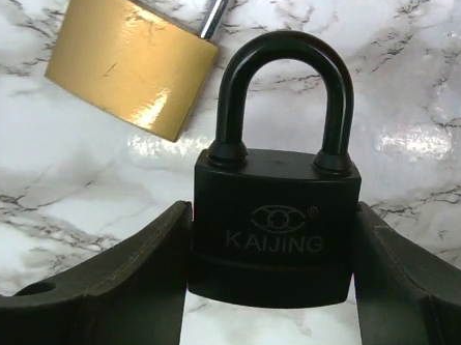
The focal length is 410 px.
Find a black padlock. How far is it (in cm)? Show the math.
Pixel: (275, 209)
Endpoints: (270, 307), (286, 31)
Apparent span = sqrt((286 - 270)^2 + (307 - 31)^2) = 276 px
Actual span: about 8.7 cm
Depth = focal length * actual span / apparent span = 410 * 8.7 / 276 = 12.9 cm
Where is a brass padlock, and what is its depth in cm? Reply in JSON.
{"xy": [123, 57], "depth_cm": 17.7}
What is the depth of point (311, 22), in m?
0.19
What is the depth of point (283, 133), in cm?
20.4
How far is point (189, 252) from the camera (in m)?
0.13
